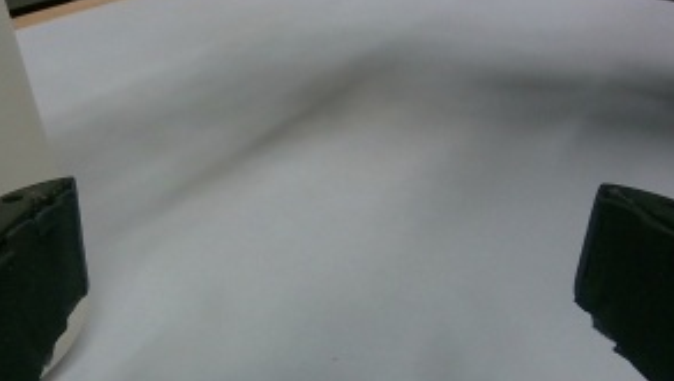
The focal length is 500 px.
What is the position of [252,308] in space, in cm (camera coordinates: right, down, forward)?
(-3.3, 4.6, 19.5)

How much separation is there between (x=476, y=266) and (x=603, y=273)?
0.459 feet

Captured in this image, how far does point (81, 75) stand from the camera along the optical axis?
13.32 inches

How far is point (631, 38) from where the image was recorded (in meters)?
0.44

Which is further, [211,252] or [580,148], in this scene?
[580,148]

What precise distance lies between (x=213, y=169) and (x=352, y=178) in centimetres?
7.4

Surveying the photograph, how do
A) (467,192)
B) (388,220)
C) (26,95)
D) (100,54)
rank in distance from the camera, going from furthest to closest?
(100,54), (467,192), (388,220), (26,95)

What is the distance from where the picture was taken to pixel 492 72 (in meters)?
0.37

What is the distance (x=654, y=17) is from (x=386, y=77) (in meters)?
0.29

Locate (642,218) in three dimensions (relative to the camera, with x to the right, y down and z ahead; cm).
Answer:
(4.4, 0.4, 7.7)

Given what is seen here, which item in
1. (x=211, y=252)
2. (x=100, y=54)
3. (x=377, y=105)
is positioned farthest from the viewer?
(x=100, y=54)

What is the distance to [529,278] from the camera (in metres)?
0.22

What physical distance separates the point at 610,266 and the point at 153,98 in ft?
0.97

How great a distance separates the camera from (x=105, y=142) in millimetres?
277

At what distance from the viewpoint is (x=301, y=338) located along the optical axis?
186 millimetres

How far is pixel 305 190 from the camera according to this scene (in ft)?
0.83

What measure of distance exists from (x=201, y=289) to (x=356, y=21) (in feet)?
1.03

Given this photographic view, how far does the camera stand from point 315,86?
34.2 cm

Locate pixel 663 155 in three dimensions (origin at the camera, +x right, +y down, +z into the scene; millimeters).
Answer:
(181, -20, 299)

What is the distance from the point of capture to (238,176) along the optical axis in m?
0.26

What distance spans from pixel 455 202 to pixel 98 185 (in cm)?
18.0

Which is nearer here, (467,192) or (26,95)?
(26,95)
